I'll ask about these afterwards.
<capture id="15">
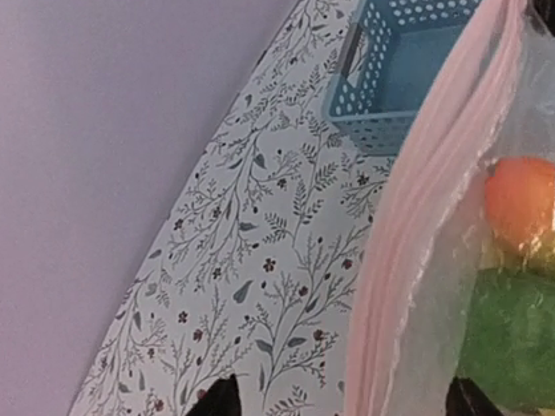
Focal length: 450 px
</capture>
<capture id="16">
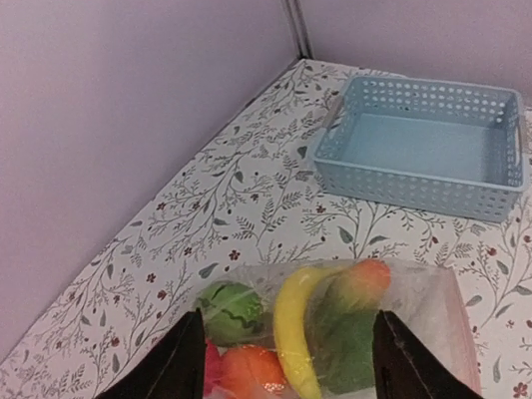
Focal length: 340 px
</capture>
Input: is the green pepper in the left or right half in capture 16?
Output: Right.
